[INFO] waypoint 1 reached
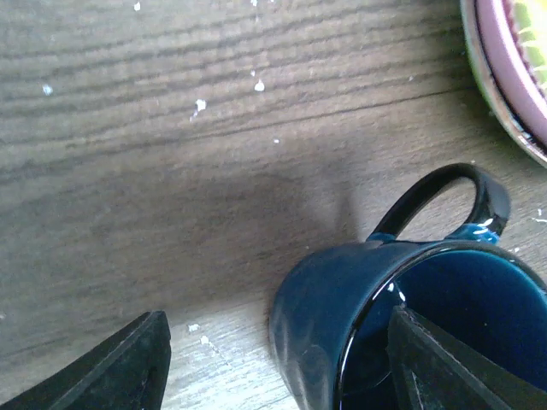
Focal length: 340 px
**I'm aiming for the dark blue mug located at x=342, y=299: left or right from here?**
Right, I think.

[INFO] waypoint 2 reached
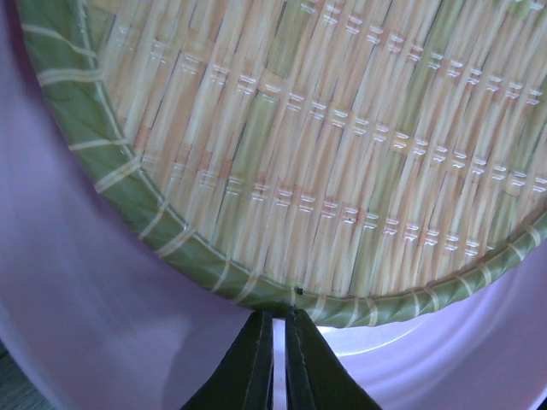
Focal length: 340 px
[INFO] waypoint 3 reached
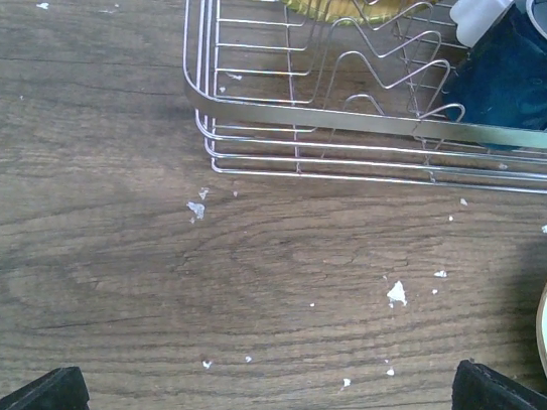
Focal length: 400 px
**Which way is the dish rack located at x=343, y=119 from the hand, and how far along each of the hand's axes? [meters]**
That's 0.042 m to the right, 0.043 m up and 0.158 m forward.

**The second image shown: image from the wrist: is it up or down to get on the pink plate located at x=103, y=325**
The gripper should go up.

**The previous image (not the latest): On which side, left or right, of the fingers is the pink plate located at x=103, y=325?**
Should be left.

